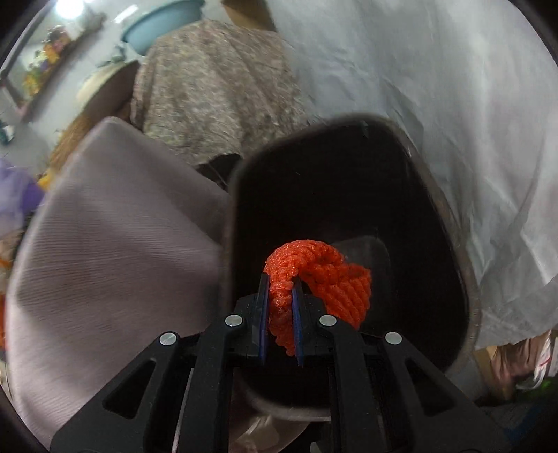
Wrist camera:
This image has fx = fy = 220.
* **the dark trash bin at x=348, y=181 depth estimate (mm):** 301
* **lens-to-table at x=115, y=251 distance (mm):** 102
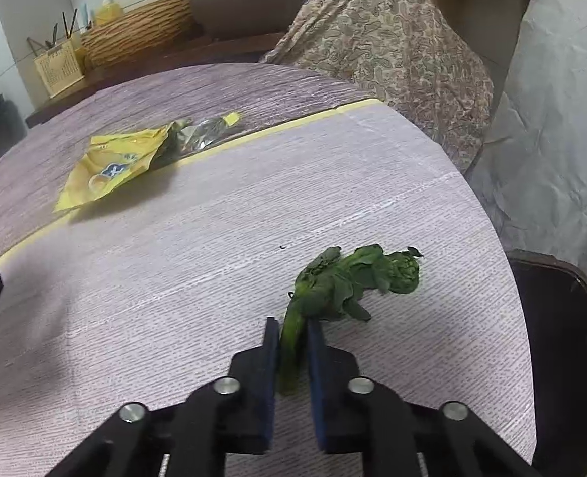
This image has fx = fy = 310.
* **the spot at x=136, y=31 depth estimate (mm):** 547
* **lens-to-spot at x=450, y=279 distance (mm):** 137
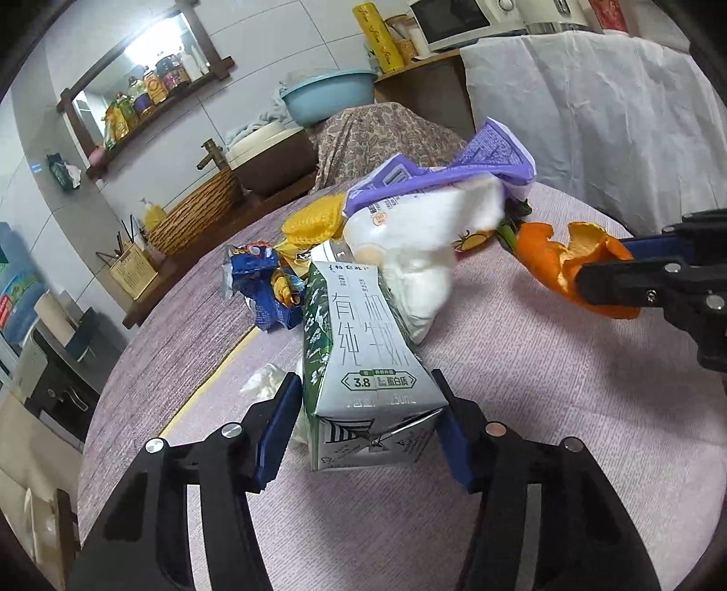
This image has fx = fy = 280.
* **the spot at x=289, y=398 depth estimate (mm):** 98
* **lens-to-spot at x=240, y=175 distance (mm):** 650
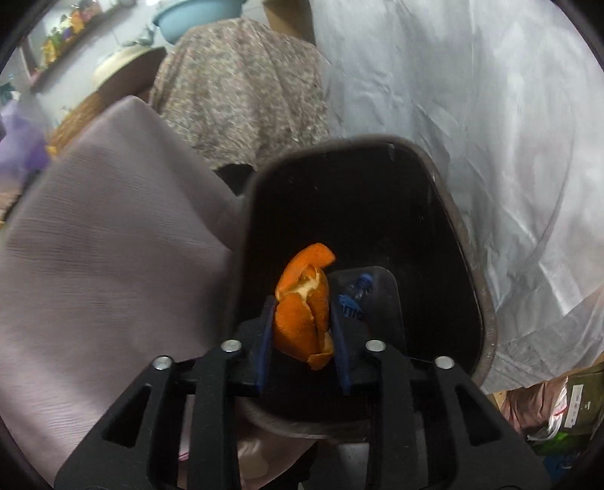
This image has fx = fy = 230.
* **the blue cap at x=365, y=277 depth estimate (mm):** 462
* **lens-to-open black trash bin at x=472, y=272 distance (mm):** 139
